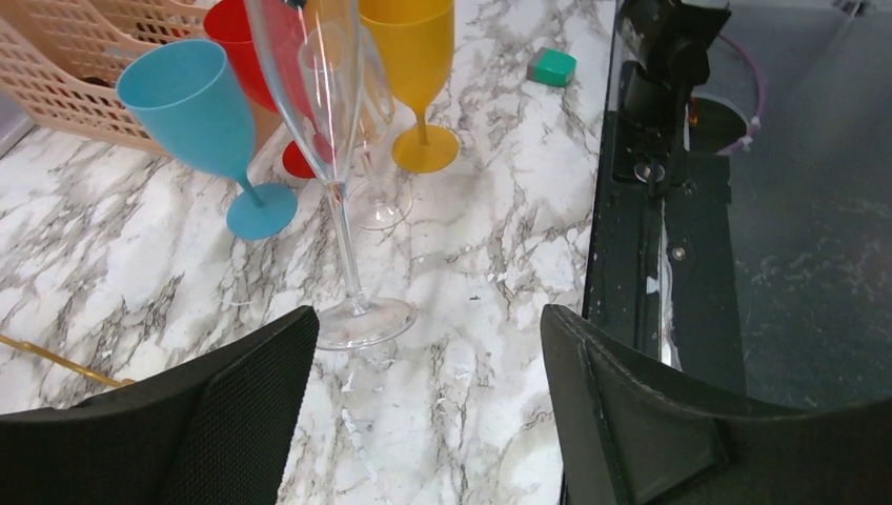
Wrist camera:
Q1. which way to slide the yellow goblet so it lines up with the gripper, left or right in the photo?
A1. Right.

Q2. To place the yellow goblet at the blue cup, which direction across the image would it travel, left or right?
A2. Left.

